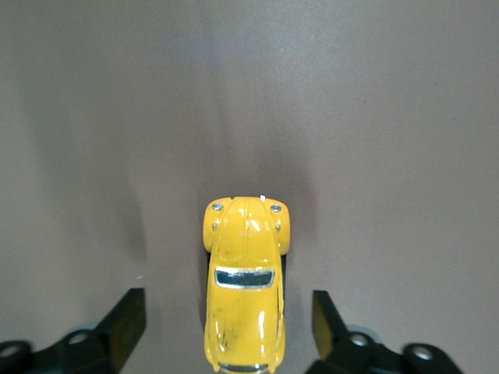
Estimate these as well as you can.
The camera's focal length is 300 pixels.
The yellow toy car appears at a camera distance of 6 inches.
